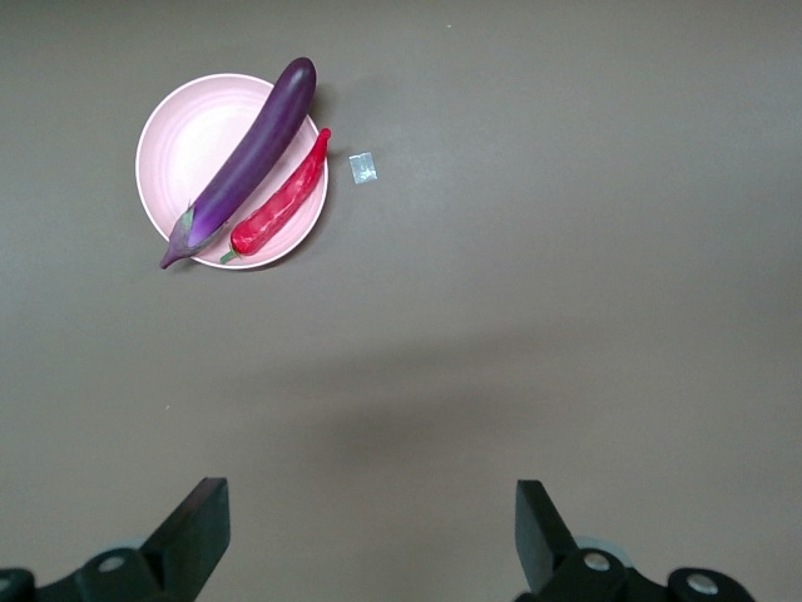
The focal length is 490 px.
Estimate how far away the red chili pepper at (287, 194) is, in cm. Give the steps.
True size ≈ 15.3 cm
Opposite edges: (229, 260), (326, 151)
Size in the image = √((326 - 229)² + (260 - 151)²) = 146 px
Depth = focal length · true size / size in the image = 490 · 15.3 / 146 = 51.3 cm
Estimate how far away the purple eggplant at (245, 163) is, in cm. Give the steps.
True size ≈ 23.2 cm
Opposite edges: (177, 260), (313, 69)
Size in the image = √((313 - 177)² + (260 - 69)²) = 234 px
Depth = focal length · true size / size in the image = 490 · 23.2 / 234 = 48.6 cm
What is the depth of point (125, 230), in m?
0.528
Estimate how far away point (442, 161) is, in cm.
52.7
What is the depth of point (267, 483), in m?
0.562
